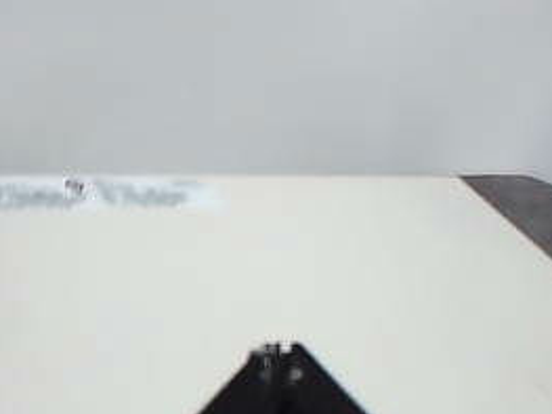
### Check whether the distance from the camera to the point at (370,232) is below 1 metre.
yep

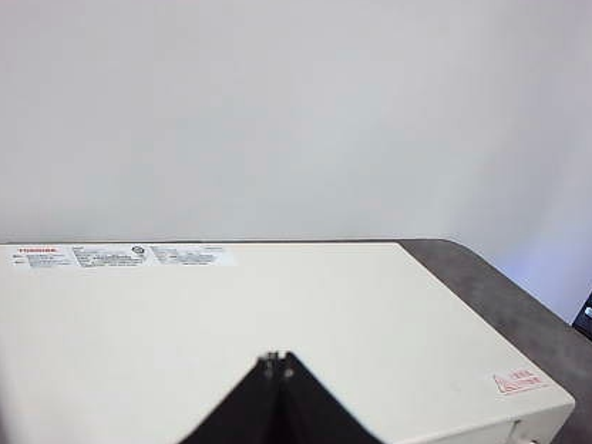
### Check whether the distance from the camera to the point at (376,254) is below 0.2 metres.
nope

